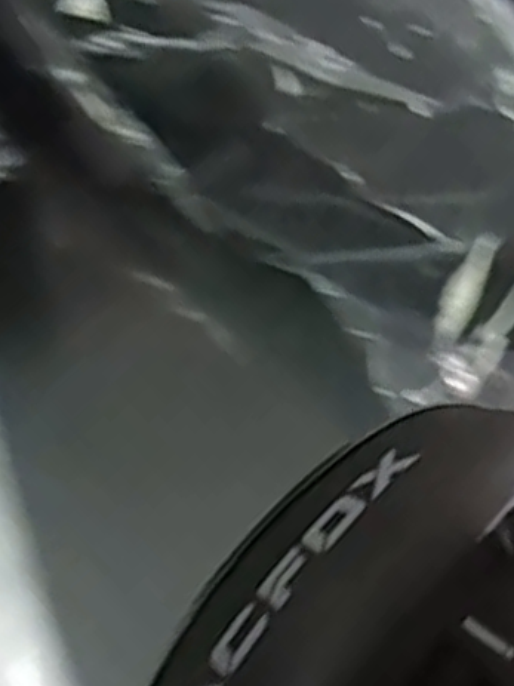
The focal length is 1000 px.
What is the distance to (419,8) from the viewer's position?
0.530 meters

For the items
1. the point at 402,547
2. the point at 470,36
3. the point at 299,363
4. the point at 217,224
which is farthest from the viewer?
the point at 299,363

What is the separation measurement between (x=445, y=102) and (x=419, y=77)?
0.073ft

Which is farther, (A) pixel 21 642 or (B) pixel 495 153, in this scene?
(A) pixel 21 642

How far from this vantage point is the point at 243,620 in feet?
0.818

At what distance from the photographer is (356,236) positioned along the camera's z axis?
506 mm

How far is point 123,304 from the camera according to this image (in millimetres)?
782

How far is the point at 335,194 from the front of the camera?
50.9 cm

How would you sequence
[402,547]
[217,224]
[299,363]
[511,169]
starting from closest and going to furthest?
[402,547]
[511,169]
[217,224]
[299,363]

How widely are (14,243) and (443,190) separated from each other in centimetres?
39.6

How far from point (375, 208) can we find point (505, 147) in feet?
0.233

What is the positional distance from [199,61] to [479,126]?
0.176 m

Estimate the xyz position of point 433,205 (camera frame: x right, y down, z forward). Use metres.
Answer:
(0.086, -0.067, 0.477)

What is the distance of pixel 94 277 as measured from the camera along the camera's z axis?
30.70 inches

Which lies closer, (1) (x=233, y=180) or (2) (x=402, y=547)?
(2) (x=402, y=547)

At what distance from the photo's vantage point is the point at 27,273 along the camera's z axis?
0.773 metres

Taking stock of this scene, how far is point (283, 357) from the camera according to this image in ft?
2.508

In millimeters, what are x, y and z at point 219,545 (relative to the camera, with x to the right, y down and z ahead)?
(-27, 154, 780)

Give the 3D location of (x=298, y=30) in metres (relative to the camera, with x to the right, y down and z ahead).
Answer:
(0.022, -0.170, 0.534)

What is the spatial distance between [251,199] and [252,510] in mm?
286

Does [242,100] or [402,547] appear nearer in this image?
[402,547]

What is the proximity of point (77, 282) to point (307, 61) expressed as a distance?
31.7cm

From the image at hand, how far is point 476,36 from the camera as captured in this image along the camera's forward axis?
508 millimetres
